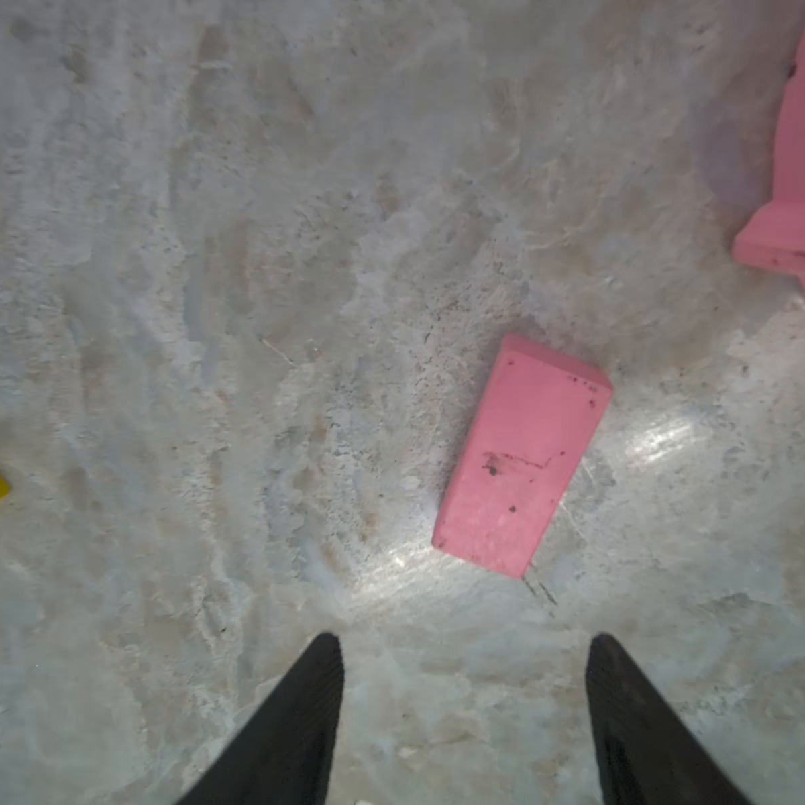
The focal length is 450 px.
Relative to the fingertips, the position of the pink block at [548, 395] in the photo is higher.
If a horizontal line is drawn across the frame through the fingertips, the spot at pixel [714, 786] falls below it.
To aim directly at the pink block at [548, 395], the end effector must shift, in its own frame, up.
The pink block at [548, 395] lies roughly 0.060 m from the fingertips.
